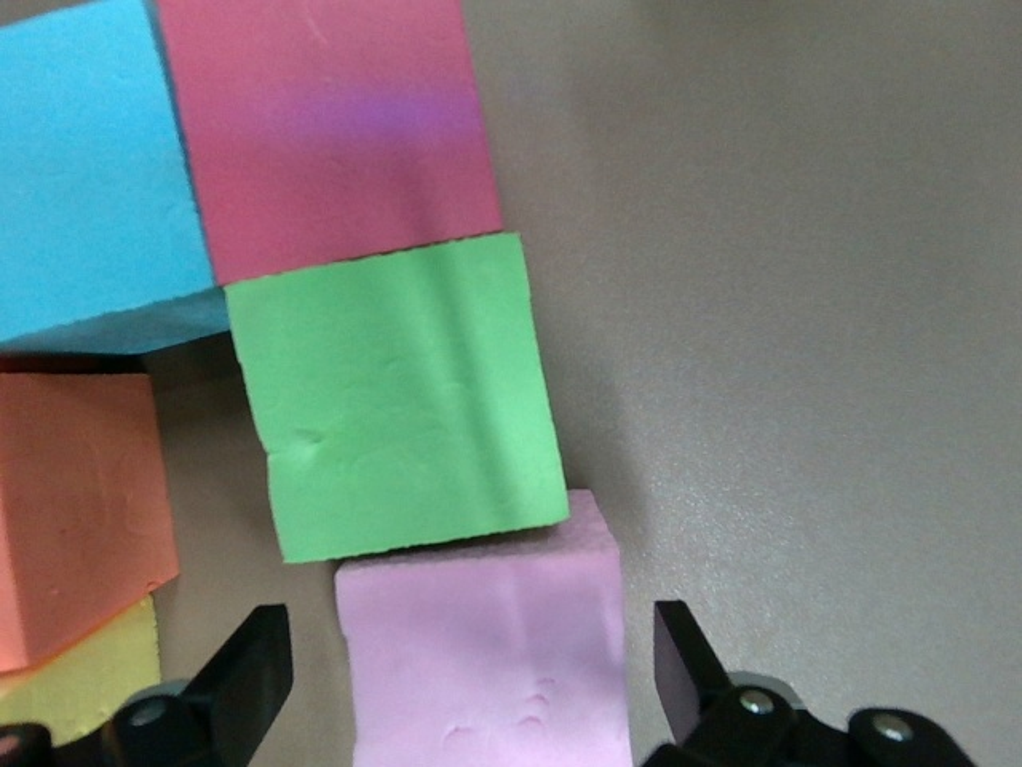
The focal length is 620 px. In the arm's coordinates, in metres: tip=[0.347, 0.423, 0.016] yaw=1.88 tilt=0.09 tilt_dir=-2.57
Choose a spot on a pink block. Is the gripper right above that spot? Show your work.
Pink block: pixel (479, 655)
Going straight down, the gripper lands at: (474, 611)
Error right in the image ≈ 0.004 m
Error up in the image ≈ 0.006 m (measured in the arm's xy plane; from this camera angle, the point appears below the landing spot)
Image right, in the arm's axes = (cos(yaw), sin(yaw)) = (cos(1.88), sin(1.88)) = (-0.304, 0.953)
Image up, in the arm's axes = (-sin(yaw), cos(yaw)) = (-0.953, -0.304)
Move = error right · image right + error up · image up = 0.004 · (-0.304, 0.953) + 0.006 · (-0.953, -0.304) = (-0.007, 0.002) m
New position = tip + move = (0.347, 0.423) + (-0.007, 0.002) = (0.340, 0.425) m
Length of the move = √((-0.007)² + 0.002²) = 0.007 m
Lined up (within 0.02 m)? 0.007 < 0.02, so yes
